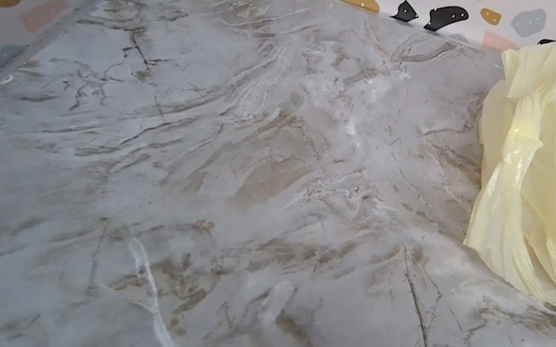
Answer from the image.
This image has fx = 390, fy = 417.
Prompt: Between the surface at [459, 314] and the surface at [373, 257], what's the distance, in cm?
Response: approx 6.8 cm

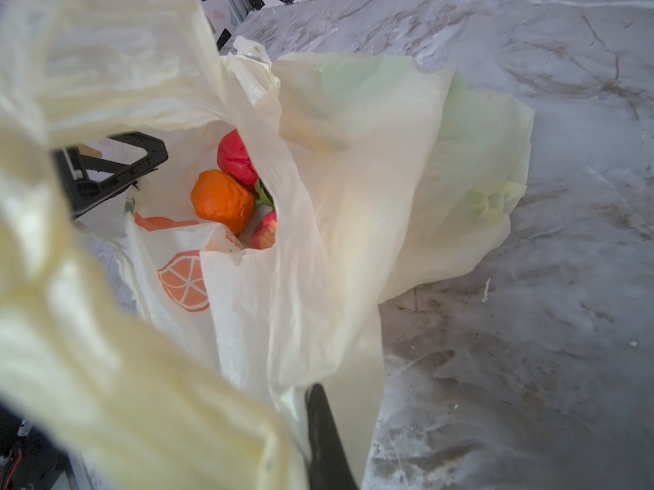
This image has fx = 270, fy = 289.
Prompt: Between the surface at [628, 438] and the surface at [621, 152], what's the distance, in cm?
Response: approx 18.0 cm

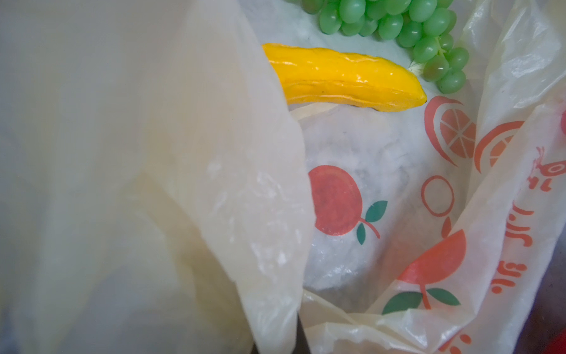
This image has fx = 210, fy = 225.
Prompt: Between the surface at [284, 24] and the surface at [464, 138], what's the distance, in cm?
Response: approx 16.7 cm

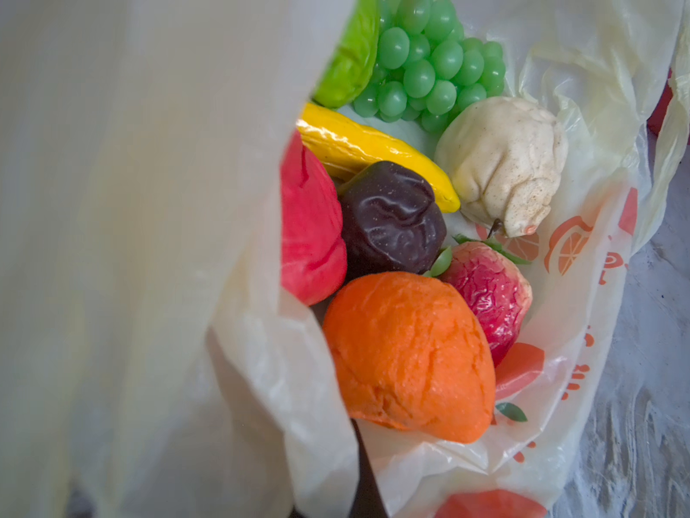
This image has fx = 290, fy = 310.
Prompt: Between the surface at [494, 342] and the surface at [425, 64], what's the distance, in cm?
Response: approx 14.4 cm

